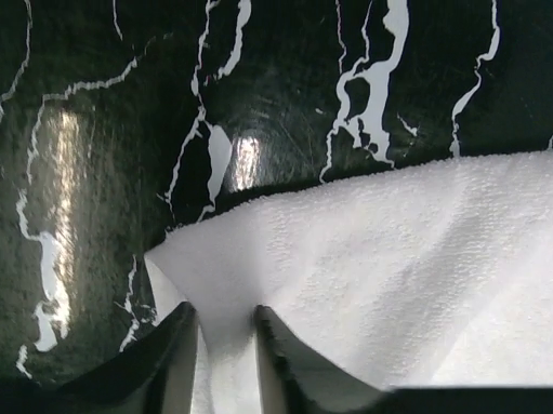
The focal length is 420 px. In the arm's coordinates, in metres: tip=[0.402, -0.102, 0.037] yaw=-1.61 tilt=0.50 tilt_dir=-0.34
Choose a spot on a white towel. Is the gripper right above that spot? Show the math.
White towel: pixel (428, 275)
Going straight down, the gripper lands at: (218, 293)
Offset right in the image ≈ 0.085 m
Offset up in the image ≈ 0.006 m
Image right, in the arm's axes = (cos(yaw), sin(yaw)) = (cos(-1.61), sin(-1.61)) = (-0.039, -0.999)
Image up, in the arm's axes = (-sin(yaw), cos(yaw)) = (0.999, -0.039)
Move = offset right · image right + offset up · image up = 0.085 · (-0.039, -0.999) + 0.006 · (0.999, -0.039) = (0.003, -0.085) m
New position = tip + move = (0.402, -0.102) + (0.003, -0.085) = (0.405, -0.187) m
Length of the move = √(0.003² + (-0.085)²) = 0.085 m
Lined up (within 0.02 m)? 0.085 ≥ 0.02, so no
